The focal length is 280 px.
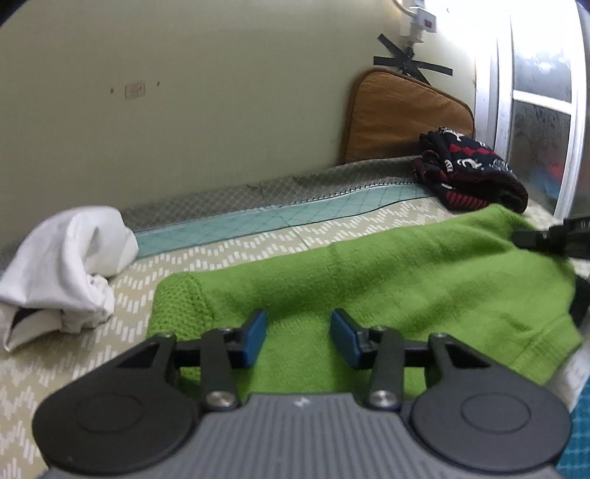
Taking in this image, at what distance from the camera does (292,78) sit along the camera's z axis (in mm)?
377

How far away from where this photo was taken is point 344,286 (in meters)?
0.155

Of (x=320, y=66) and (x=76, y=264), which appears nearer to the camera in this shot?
(x=76, y=264)

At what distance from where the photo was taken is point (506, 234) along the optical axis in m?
0.214

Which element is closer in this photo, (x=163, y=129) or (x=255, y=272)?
(x=255, y=272)

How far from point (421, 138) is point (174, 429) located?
1.774ft

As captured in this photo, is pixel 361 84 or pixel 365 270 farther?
pixel 361 84

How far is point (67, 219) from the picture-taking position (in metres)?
0.191

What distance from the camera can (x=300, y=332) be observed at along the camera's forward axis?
143 millimetres

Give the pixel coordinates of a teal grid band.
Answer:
[295, 216]

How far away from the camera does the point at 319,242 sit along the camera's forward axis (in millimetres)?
287

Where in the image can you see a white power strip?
[420, 18]

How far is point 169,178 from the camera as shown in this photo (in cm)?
38.5

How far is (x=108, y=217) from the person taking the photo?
8.98 inches

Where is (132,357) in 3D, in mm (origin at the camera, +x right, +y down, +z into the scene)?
(-56, 35, 74)

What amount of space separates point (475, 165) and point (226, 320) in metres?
0.417

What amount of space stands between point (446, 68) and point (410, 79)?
13.4 cm

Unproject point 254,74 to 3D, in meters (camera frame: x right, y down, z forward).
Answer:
(-0.070, -0.271, 0.354)
